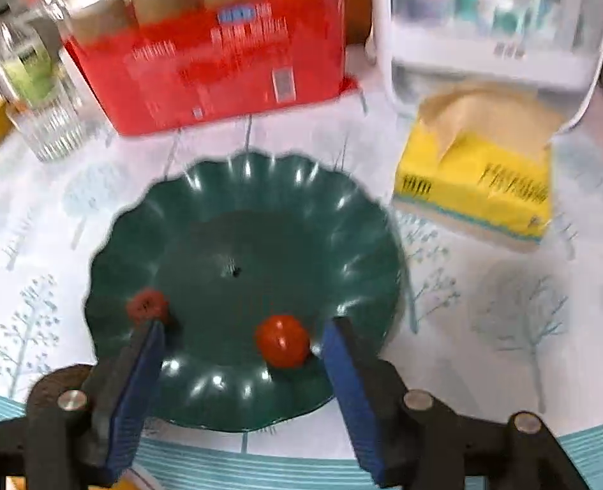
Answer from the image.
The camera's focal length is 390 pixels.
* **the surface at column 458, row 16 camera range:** 30.9 cm.
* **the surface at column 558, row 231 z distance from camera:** 30.3 cm.
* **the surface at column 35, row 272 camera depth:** 32.2 cm.
